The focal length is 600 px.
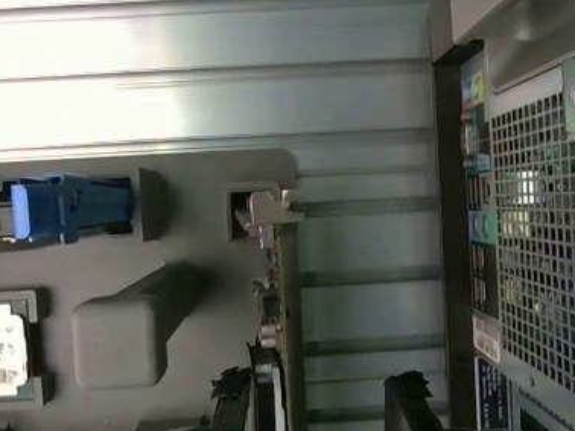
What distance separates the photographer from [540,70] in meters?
0.226

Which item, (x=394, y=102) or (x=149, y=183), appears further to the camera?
(x=394, y=102)

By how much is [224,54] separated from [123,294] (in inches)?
6.86

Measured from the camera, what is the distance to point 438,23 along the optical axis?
0.311 m

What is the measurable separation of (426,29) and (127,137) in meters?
0.179

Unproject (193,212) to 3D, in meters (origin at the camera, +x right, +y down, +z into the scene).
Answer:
(-0.052, -0.002, 0.335)

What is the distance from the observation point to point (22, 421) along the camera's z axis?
1.094ft

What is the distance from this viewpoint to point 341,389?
344mm

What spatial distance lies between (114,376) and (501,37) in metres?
0.210

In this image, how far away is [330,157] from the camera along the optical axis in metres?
0.339

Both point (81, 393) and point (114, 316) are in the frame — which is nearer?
point (114, 316)

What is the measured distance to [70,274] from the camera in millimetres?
332

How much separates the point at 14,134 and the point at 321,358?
8.50 inches

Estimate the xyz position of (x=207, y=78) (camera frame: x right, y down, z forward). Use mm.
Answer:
(-45, -77, 337)

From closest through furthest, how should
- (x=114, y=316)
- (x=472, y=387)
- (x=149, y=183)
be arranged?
(x=114, y=316), (x=149, y=183), (x=472, y=387)

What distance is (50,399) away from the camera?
331 millimetres

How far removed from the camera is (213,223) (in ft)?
1.099
